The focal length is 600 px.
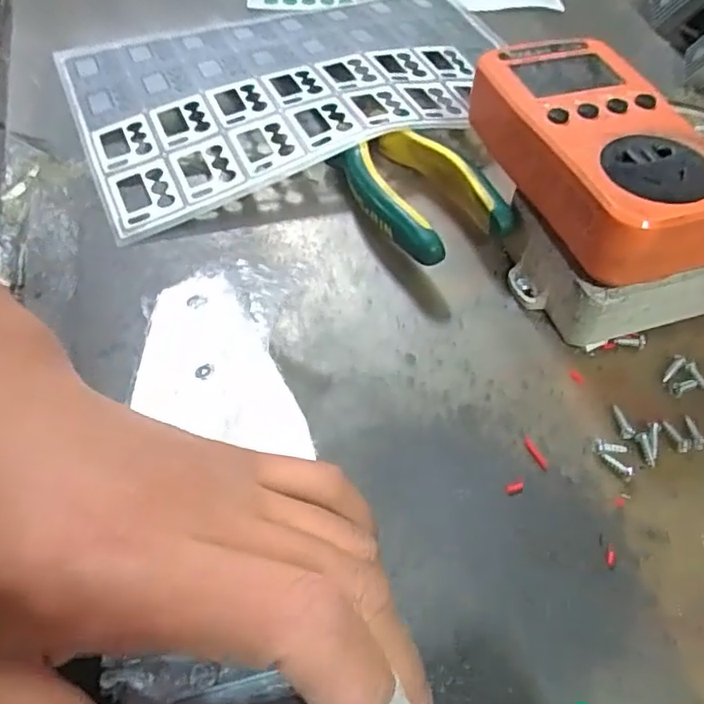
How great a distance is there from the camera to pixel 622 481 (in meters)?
0.218

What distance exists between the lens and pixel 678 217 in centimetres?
20.3

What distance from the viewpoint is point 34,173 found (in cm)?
32.2

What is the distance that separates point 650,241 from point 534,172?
5.9 cm

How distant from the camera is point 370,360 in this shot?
0.248 metres

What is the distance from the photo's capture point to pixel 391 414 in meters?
0.235

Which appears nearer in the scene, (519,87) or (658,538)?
(658,538)

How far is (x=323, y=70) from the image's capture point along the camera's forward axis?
1.136 ft

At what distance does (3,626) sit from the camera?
0.125m

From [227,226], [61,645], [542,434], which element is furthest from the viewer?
[227,226]

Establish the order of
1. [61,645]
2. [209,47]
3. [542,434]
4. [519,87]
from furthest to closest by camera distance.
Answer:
1. [209,47]
2. [519,87]
3. [542,434]
4. [61,645]

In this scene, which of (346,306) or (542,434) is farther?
(346,306)

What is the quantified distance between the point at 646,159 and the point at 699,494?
0.416 ft

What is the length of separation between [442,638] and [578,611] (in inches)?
1.80

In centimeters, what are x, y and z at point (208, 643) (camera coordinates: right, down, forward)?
(-2.7, 5.5, 11.4)

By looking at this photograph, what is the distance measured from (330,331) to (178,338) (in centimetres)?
6.1

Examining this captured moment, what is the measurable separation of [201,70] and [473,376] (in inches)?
9.68

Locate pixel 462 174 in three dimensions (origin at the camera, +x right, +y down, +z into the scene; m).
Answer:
(0.052, -0.083, 0.285)

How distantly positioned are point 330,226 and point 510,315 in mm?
98

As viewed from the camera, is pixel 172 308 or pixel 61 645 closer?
pixel 61 645

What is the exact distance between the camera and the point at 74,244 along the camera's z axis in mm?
293

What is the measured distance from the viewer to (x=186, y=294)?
9.74 inches

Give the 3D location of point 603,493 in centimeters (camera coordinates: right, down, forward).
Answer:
(9.3, 5.2, 21.5)
